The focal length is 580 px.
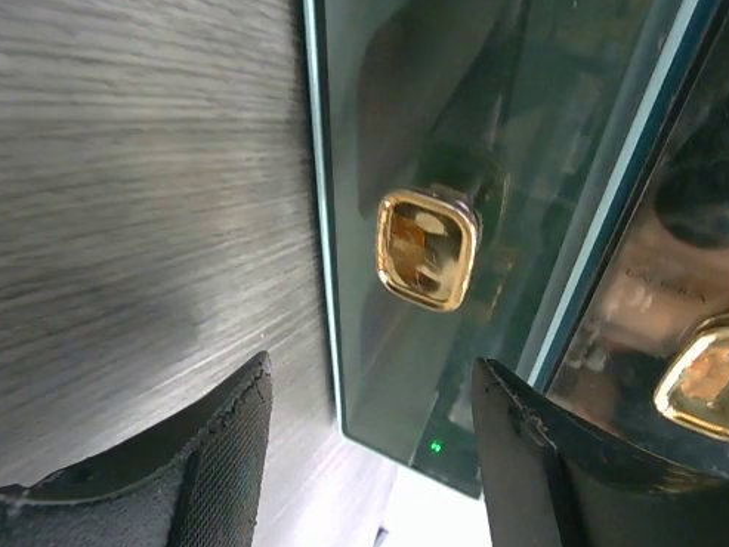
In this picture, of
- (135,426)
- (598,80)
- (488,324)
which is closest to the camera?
(598,80)

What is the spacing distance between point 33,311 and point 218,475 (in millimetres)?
42

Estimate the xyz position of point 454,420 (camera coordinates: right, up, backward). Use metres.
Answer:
(0.037, -0.060, -0.232)

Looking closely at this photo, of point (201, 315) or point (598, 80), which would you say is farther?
point (201, 315)

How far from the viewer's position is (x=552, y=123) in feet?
0.43

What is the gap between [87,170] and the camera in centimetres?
10.1

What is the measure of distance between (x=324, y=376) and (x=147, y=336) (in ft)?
0.43

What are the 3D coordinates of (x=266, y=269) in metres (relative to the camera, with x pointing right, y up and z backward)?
(-0.028, 0.001, -0.172)

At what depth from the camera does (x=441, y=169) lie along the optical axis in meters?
0.15

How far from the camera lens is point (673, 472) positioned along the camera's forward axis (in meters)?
0.07

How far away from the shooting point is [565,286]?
6.08 inches

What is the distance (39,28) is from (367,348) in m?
0.16

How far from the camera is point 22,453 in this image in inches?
4.32

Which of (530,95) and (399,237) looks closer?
(530,95)

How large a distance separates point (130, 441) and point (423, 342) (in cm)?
12.8

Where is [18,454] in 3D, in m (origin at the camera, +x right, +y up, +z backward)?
(-0.064, -0.034, -0.109)

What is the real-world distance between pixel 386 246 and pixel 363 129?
0.104ft

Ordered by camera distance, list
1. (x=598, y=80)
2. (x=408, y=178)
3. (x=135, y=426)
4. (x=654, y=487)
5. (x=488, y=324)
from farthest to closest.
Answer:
(x=488, y=324) → (x=408, y=178) → (x=135, y=426) → (x=598, y=80) → (x=654, y=487)

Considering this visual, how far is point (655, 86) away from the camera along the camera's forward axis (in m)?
0.11

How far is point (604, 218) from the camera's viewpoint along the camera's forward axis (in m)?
0.13

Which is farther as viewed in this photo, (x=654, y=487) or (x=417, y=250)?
(x=417, y=250)

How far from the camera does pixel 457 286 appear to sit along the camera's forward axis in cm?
15.4

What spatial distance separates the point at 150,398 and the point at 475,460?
15.4 cm
